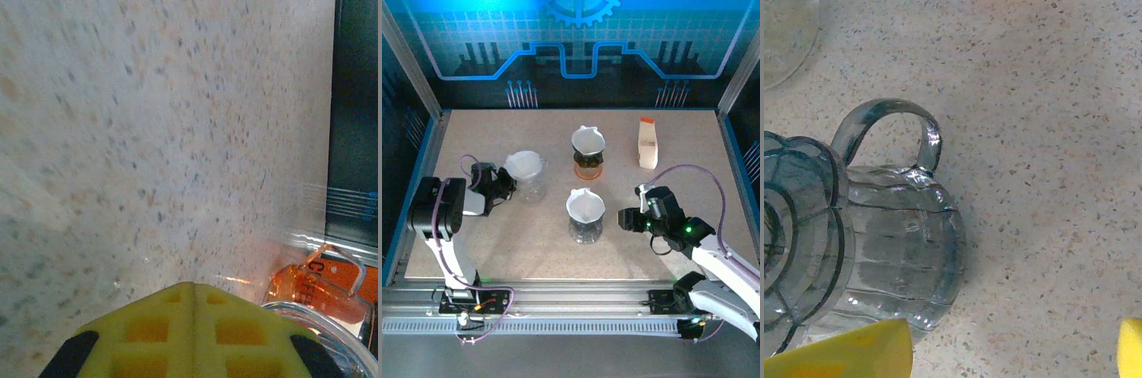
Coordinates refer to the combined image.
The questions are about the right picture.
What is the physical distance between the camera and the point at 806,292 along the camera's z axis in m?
0.147

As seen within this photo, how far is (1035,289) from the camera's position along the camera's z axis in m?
0.210

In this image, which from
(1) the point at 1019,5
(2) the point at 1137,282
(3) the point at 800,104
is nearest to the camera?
(2) the point at 1137,282

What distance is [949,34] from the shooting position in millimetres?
283

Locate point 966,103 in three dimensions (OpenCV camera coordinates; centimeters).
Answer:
(1.0, -5.6, 26.1)

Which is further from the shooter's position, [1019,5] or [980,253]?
[1019,5]

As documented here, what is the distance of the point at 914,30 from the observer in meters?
0.299

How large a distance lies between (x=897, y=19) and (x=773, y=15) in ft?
0.460

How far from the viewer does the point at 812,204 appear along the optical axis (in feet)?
0.503

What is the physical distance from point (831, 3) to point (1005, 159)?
0.728 ft

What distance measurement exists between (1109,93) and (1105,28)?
0.043 meters

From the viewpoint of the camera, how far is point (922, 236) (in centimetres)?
19.7

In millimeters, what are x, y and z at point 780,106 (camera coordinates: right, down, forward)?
(-139, -68, 344)

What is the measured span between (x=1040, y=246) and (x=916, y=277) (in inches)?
2.74

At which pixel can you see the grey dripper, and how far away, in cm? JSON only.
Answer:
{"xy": [844, 259], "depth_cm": 15.0}

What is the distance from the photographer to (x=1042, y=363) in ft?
0.654

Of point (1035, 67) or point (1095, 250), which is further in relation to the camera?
point (1035, 67)

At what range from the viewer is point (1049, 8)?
9.87 inches
